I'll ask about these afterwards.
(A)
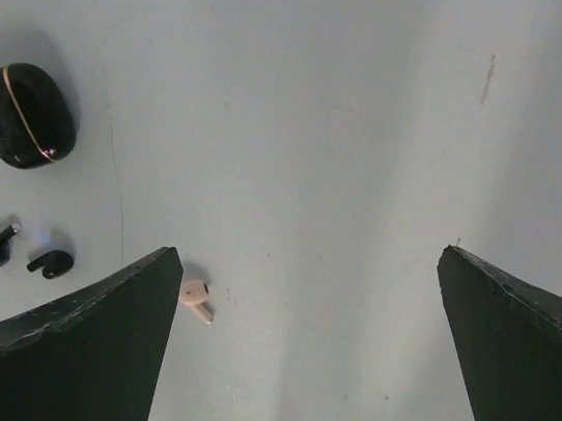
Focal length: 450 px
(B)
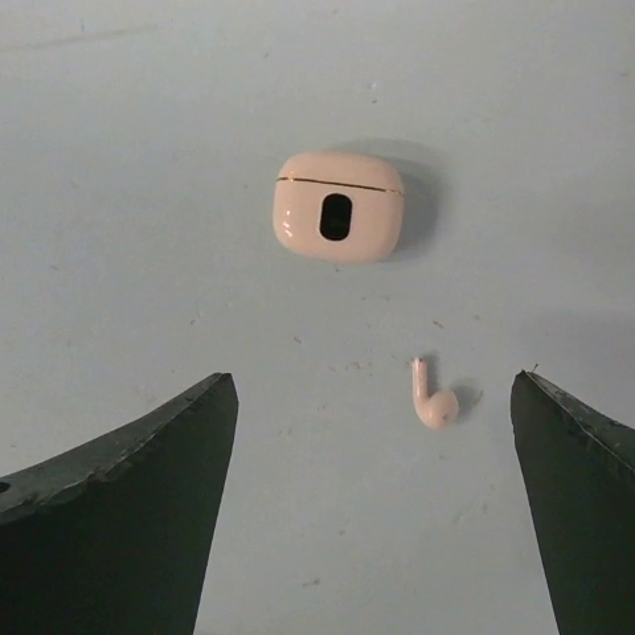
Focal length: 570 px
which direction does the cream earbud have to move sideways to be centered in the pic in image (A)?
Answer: right
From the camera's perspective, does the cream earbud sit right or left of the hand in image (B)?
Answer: right
